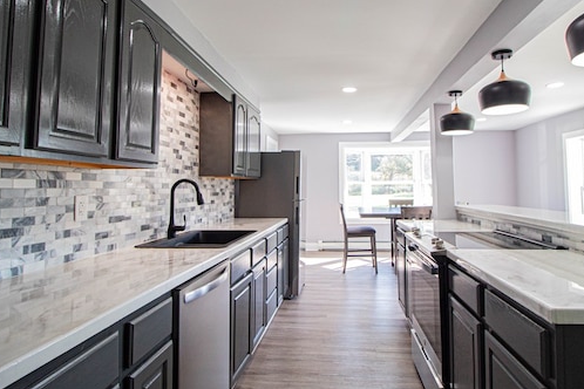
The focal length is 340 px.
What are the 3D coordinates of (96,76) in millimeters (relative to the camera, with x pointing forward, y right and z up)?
(1403, -764, 469)

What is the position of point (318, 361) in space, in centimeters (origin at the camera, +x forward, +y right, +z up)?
(256, 20, -121)

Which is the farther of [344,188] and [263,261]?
[344,188]

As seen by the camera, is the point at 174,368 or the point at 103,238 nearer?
the point at 174,368

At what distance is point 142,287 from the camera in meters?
1.26

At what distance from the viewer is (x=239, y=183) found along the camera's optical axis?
4.08m

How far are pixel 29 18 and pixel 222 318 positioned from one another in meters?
1.51

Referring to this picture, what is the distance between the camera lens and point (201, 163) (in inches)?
120

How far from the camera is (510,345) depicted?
1088 millimetres

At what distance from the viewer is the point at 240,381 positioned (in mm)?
2359

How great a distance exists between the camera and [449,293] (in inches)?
67.2

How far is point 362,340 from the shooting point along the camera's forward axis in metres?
2.88

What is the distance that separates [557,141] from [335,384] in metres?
5.57

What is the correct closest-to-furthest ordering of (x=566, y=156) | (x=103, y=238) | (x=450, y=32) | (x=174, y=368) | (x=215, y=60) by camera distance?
(x=174, y=368) → (x=103, y=238) → (x=450, y=32) → (x=215, y=60) → (x=566, y=156)

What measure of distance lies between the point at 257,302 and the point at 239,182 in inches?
69.4

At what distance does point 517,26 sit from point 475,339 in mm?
1671

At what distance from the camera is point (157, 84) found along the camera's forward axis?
1.86 metres

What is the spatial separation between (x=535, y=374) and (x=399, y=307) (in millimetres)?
2759

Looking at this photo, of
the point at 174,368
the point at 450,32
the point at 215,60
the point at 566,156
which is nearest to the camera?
the point at 174,368

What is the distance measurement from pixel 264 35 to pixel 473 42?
1.58m

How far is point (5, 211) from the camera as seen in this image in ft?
4.48

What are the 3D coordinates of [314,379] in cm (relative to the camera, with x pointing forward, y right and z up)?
(234, 16, -121)

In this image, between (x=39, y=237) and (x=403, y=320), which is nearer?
(x=39, y=237)
